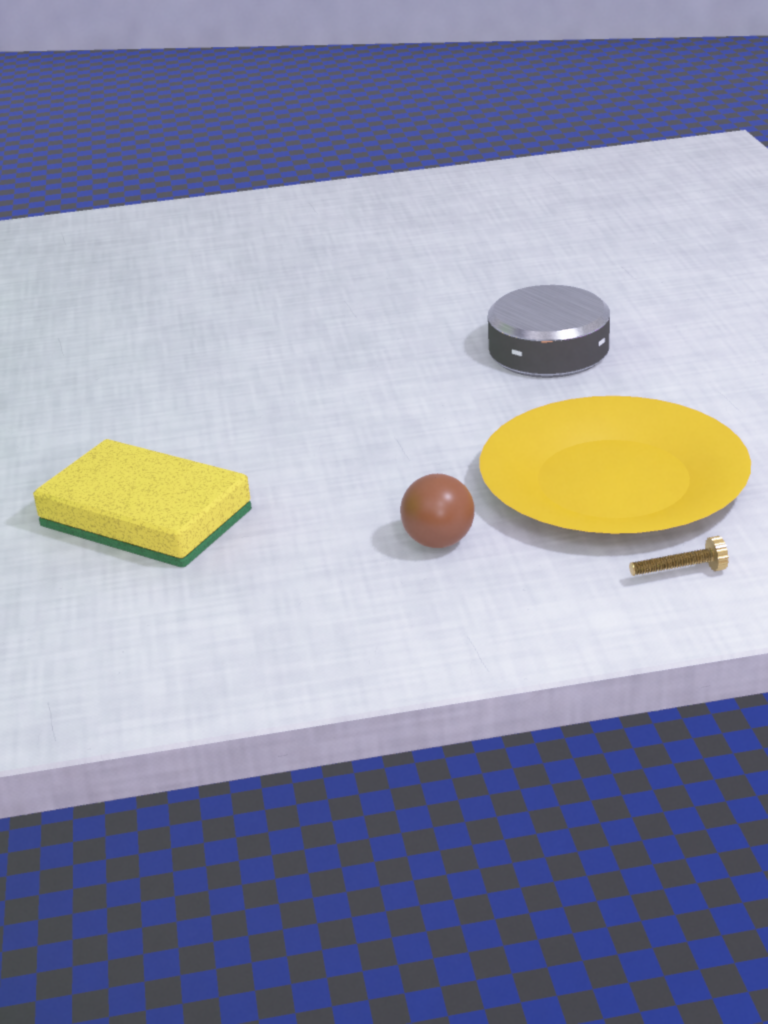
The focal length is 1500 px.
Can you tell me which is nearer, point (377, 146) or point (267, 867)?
point (267, 867)

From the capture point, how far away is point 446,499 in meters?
0.839

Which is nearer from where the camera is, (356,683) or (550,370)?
(356,683)

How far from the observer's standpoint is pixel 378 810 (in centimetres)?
157.3

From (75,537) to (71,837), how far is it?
2.483 feet

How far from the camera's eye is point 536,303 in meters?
1.053

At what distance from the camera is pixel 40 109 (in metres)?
3.739

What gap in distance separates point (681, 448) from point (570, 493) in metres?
0.083

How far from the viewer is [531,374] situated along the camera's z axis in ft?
3.381

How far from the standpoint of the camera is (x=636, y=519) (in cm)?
86.0

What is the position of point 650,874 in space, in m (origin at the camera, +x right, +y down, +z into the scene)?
(0.262, 0.356, 1.474)

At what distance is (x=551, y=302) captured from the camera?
105.3 centimetres

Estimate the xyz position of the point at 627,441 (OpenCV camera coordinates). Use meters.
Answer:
(0.153, -0.044, 0.946)

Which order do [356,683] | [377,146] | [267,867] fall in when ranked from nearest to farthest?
[356,683] → [267,867] → [377,146]

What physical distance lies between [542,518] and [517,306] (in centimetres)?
24.6

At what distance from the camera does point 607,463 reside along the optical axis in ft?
3.034

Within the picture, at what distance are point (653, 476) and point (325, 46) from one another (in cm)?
339.7
